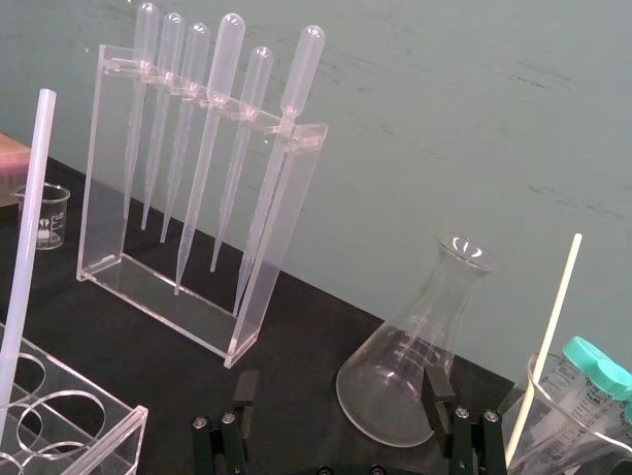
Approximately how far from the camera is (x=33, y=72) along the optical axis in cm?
83.0

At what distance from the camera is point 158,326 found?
1.058 ft

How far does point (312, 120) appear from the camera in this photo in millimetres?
664

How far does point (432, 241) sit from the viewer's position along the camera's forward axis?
64.9 centimetres

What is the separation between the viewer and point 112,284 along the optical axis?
0.34 m

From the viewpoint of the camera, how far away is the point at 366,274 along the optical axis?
709 mm

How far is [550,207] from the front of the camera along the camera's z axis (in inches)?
22.73

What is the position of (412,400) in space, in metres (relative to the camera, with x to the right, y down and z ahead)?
(0.067, 0.112, 0.277)

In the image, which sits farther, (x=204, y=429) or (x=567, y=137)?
(x=567, y=137)

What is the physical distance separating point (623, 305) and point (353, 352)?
1.529ft

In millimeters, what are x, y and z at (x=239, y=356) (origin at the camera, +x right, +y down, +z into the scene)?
(-61, 95, 322)

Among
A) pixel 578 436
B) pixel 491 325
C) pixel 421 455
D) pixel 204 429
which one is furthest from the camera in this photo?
pixel 491 325

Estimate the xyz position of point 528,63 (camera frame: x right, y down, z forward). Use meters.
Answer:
(0.282, -0.231, 0.536)

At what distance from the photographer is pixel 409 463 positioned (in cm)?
28.3

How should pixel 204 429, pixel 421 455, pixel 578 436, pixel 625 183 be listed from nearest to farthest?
pixel 204 429 < pixel 578 436 < pixel 421 455 < pixel 625 183

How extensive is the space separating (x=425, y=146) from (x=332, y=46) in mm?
206

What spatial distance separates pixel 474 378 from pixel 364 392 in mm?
157

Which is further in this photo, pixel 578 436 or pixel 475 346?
pixel 475 346

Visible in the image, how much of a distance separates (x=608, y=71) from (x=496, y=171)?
6.93 inches

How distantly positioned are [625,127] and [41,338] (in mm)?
673

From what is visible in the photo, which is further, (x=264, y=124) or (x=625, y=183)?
(x=625, y=183)

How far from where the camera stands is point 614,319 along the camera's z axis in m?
0.59

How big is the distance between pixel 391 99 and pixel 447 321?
432 millimetres
